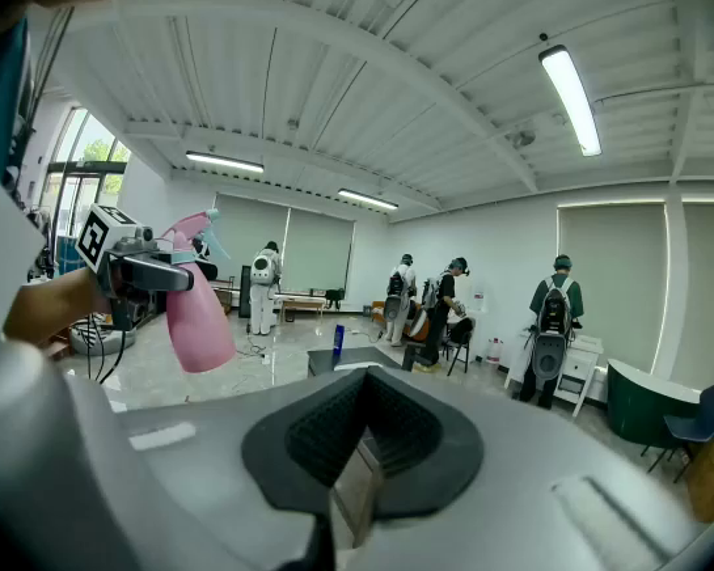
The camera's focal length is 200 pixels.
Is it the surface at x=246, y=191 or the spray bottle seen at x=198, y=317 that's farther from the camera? The surface at x=246, y=191.
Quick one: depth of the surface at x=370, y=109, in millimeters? About 1610 mm.
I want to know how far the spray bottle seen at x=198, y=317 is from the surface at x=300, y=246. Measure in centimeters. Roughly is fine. About 487 cm.
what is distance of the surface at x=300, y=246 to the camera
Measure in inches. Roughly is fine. About 190 in.
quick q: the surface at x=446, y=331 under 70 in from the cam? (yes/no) No.
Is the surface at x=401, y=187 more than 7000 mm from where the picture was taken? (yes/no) No.
